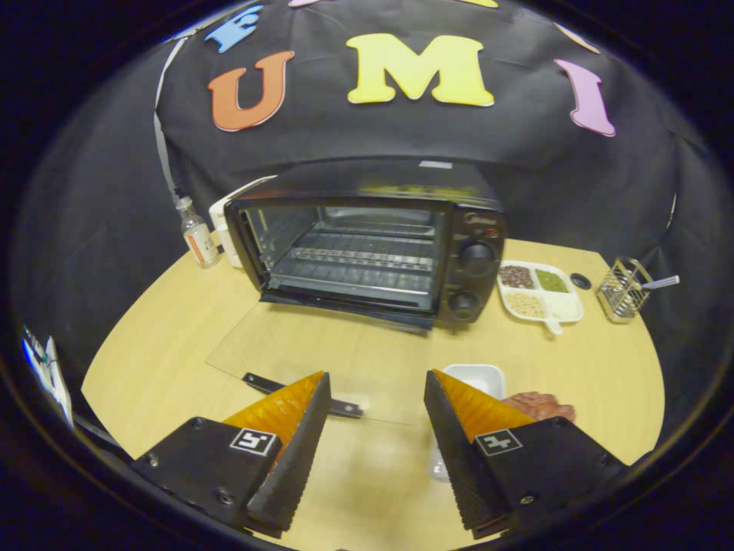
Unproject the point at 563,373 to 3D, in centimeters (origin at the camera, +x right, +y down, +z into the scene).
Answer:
(26.5, 15.3, 22.7)

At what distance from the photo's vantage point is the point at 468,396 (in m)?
0.099

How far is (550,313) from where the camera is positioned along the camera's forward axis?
0.300 metres

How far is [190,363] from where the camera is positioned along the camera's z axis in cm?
28.5

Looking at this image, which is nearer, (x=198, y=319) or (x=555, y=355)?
(x=555, y=355)

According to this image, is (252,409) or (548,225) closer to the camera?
(252,409)

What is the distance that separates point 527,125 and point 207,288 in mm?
848

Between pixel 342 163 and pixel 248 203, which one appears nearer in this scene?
pixel 248 203

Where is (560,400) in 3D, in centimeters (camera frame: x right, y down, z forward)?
(24.3, 18.2, 19.4)

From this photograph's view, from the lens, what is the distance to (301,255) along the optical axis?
42.4 centimetres

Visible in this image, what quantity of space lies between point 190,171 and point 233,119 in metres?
0.293

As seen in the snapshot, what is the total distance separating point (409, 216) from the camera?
1.514 ft

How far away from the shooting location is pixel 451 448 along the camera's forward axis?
70 millimetres

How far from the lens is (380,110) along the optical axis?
459 mm

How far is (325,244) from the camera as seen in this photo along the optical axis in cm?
44.5

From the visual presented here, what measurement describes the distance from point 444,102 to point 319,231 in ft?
1.505

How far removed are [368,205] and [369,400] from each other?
9.66 inches

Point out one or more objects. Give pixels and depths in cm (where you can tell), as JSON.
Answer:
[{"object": "toaster oven", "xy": [375, 245], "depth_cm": 43.8}, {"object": "food", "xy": [539, 404]}]
